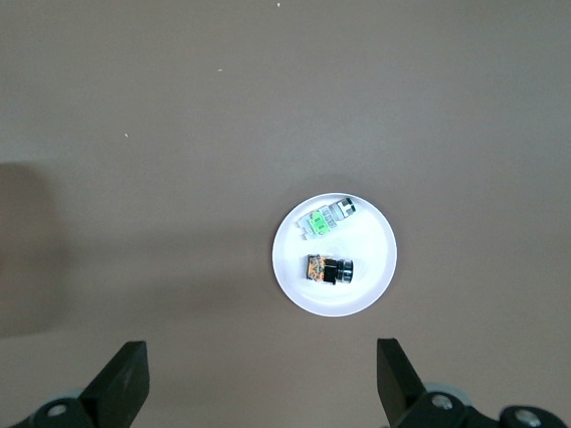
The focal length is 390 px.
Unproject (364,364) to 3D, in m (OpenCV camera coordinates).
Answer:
(0.123, 0.233, 0.607)

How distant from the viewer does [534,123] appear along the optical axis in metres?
0.58

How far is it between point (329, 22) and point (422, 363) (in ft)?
1.77

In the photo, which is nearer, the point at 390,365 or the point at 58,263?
the point at 390,365

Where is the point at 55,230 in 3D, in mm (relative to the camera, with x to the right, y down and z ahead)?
(-342, 25, 577)

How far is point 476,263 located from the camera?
1.968 ft

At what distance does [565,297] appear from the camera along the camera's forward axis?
608 mm

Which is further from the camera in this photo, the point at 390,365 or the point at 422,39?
the point at 422,39

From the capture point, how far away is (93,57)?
1.835ft

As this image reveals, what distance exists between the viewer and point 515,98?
22.90 inches

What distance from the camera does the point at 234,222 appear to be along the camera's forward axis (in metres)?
0.58

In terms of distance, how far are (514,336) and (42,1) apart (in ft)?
2.86

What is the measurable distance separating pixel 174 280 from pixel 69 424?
0.50m

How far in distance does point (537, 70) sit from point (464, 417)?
0.65 metres

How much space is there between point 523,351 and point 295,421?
377 millimetres

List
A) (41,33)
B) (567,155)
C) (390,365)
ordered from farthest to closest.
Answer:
(567,155)
(41,33)
(390,365)

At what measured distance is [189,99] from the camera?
0.57 m

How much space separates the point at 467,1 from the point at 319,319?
0.53 metres

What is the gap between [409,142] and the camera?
1.911 ft

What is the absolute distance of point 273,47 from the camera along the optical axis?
1.857 ft

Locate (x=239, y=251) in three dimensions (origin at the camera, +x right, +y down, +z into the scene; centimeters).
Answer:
(-6.9, 5.6, 58.8)

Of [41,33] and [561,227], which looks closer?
[41,33]

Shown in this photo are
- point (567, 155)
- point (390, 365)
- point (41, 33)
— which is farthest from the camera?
point (567, 155)
